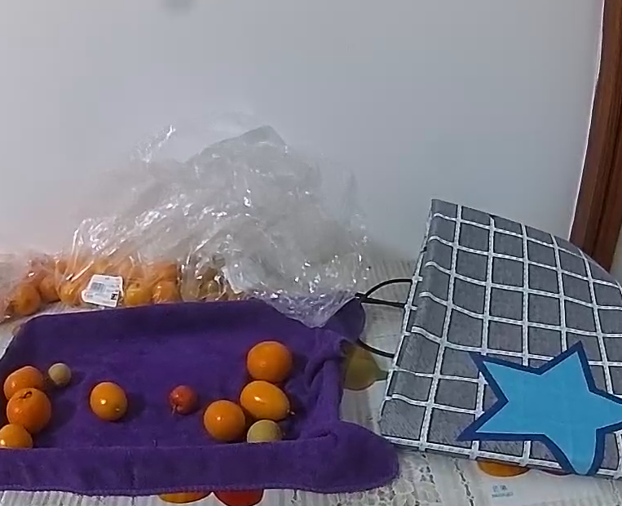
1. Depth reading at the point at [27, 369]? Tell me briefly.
Roughly 41.3 cm from the viewpoint.
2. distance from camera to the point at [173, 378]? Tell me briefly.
Somewhere near 44.2 cm.
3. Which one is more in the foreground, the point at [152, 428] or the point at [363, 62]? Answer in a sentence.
It's the point at [152, 428].
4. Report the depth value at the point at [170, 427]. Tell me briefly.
Approximately 38.2 cm.
